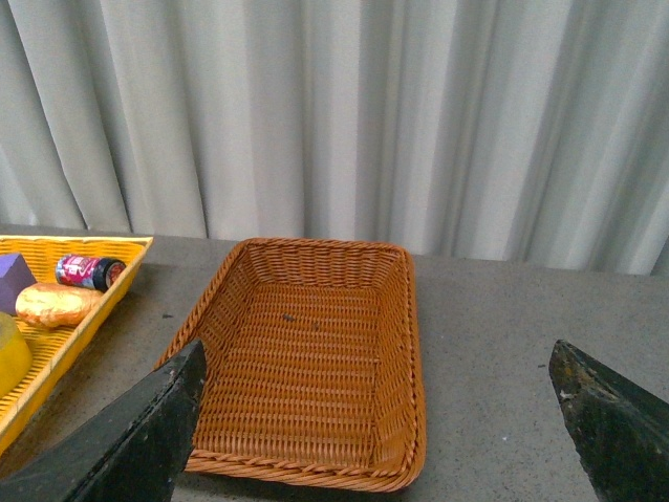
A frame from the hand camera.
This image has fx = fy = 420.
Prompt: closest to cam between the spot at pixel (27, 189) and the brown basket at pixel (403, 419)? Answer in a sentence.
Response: The brown basket at pixel (403, 419) is nearer the lens.

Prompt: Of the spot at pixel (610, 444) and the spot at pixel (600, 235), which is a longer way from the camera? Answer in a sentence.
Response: The spot at pixel (600, 235), it's more distant.

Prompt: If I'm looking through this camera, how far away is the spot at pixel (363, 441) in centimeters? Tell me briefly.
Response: Somewhere near 37.7 centimetres.

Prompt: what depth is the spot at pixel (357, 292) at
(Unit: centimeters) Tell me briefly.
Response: Depth: 58.5 centimetres.

